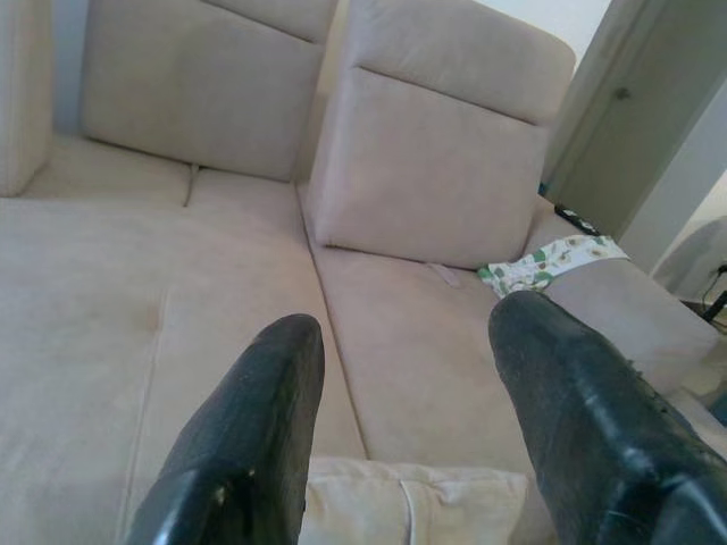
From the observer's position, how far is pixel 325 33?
121.9 cm

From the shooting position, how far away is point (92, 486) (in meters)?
0.48

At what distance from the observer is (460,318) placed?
0.99 metres

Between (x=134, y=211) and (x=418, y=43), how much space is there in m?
0.69

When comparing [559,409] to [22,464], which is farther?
[22,464]

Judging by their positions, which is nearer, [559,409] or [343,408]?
[559,409]

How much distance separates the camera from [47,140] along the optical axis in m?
0.93

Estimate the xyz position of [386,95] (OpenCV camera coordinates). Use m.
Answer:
(0.041, -0.387, 1.011)

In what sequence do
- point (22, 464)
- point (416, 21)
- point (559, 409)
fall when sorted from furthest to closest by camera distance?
point (416, 21) → point (22, 464) → point (559, 409)

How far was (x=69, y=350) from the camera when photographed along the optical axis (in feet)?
1.96

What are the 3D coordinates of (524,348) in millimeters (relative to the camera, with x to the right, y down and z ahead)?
(29, 14, 87)

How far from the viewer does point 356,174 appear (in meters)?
1.02

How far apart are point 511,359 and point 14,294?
759 millimetres

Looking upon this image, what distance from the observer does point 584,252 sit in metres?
1.14

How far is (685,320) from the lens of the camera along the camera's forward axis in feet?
3.16

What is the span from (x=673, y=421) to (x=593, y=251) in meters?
1.20

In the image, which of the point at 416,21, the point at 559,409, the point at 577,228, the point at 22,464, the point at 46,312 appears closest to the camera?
the point at 559,409

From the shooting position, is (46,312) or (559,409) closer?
(559,409)

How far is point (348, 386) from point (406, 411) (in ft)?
0.34

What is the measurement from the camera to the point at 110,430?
52.9 cm

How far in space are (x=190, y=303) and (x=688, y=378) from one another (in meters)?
1.17

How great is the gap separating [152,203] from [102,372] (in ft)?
1.61

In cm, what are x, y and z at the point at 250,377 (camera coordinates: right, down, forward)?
(-1.8, 1.6, 7.0)
